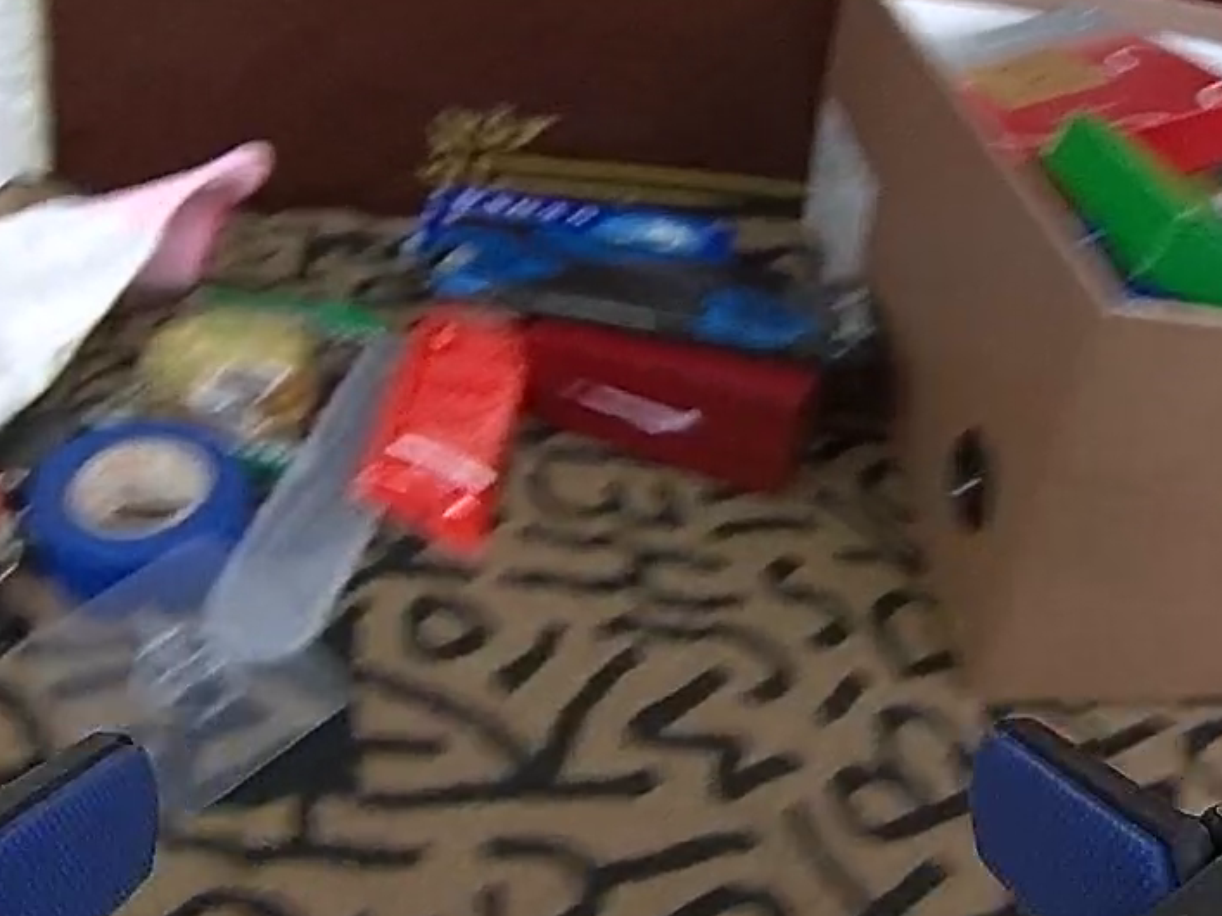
Direction check: does moving the brown cardboard box at <1155, 502> to the red packet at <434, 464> mean going left or right in the image?
A: right B: left
Answer: B
Is the red packet narrow enough for gripper fingers that max out at 3.5 inches?
A: No B: Yes
Answer: B
In the photo, compared with the patterned cloth at <655, 744>, is the red packet down or up?
A: down B: up
Answer: B
